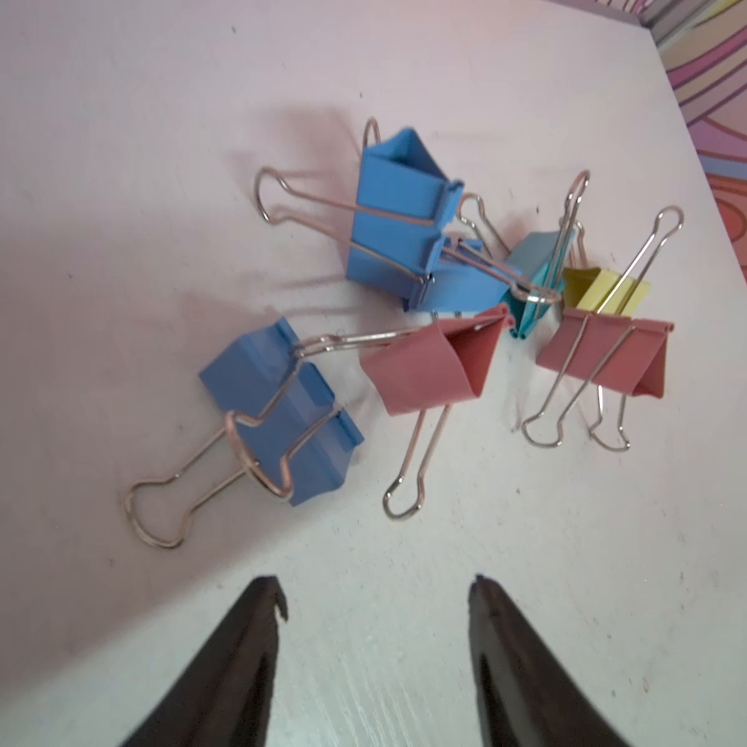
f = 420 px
Q1. how far from the pink clip @ [433, 369] are the gripper tips right now
Tell me briefly.
A1. 0.063 m from the fingertips.

Q2. How far forward must the end effector still travel before its fingertips draw even with the light blue binder clip @ [404, 260]? Tell me briefly.
A2. About 0.091 m along the axis.

Q3. Sideways move to line up with the light blue binder clip @ [404, 260], please. Tell me briefly.
A3. 0.012 m to the right or so.

